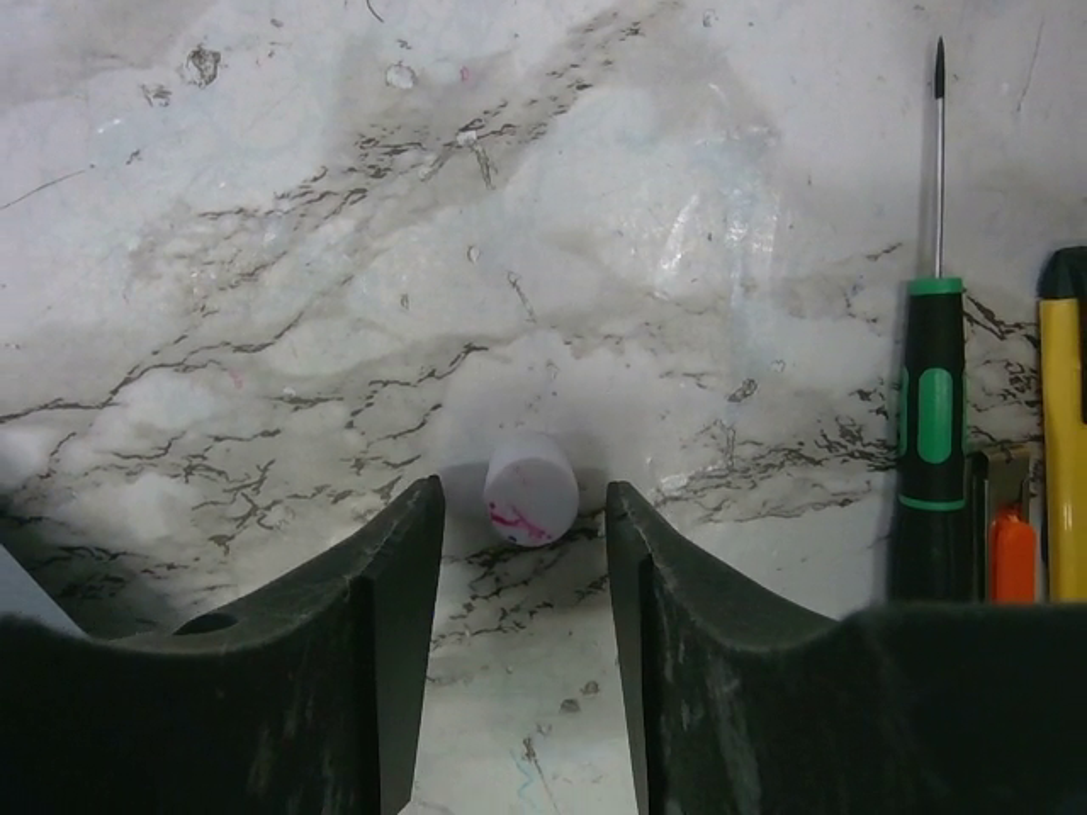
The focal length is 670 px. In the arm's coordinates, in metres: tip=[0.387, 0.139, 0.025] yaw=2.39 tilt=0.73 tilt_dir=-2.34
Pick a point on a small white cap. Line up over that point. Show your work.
Small white cap: at (532, 484)
Spot straight below the gripper: (522, 499)
Error right in the image ~ 0.002 m
Error up in the image ~ 0.006 m
Image right, in the arm's axes = (cos(yaw), sin(yaw)) = (cos(2.39), sin(2.39)) = (-0.731, 0.683)
Image up, in the arm's axes = (-sin(yaw), cos(yaw)) = (-0.683, -0.731)
Move = error right * image right + error up * image up = 0.002 * (-0.731, 0.683) + 0.006 * (-0.683, -0.731) = (-0.006, -0.003) m
New position = tip + move = (0.387, 0.139) + (-0.006, -0.003) = (0.381, 0.136) m
Length of the move = sqrt((-0.006)**2 + (-0.003)**2) = 0.007 m
Lined up before the move (within 0.02 m)? 0.007 < 0.02, so yes
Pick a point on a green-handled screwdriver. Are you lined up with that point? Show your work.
Green-handled screwdriver: at (931, 399)
Spot straight below the gripper: (522, 499)
Error right in the image ~ 0.090 m
Error up in the image ~ 0.021 m
Image right, in the arm's axes = (cos(yaw), sin(yaw)) = (cos(2.39), sin(2.39)) = (-0.731, 0.683)
Image up, in the arm's axes = (-sin(yaw), cos(yaw)) = (-0.683, -0.731)
Move = error right * image right + error up * image up = 0.090 * (-0.731, 0.683) + 0.021 * (-0.683, -0.731) = (-0.080, 0.046) m
New position = tip + move = (0.387, 0.139) + (-0.080, 0.046) = (0.307, 0.185) m
Length of the move = sqrt((-0.080)**2 + 0.046**2) = 0.092 m
Lined up (within 0.02 m)? 0.092 >= 0.02, so no
